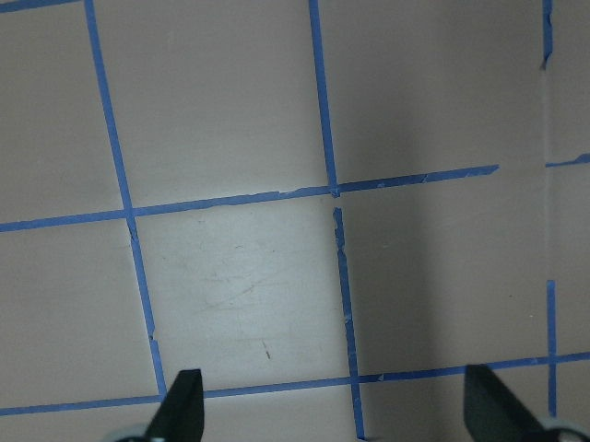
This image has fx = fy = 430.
the spot at x=306, y=102 z-depth - 0.472m
distance from camera to the spot at x=388, y=135 - 0.476m
the spot at x=218, y=71 z-depth - 0.469m
range to the spot at x=485, y=303 - 0.507m
the spot at x=50, y=199 depth value - 0.498m
the spot at x=319, y=332 distance from lens - 0.519m
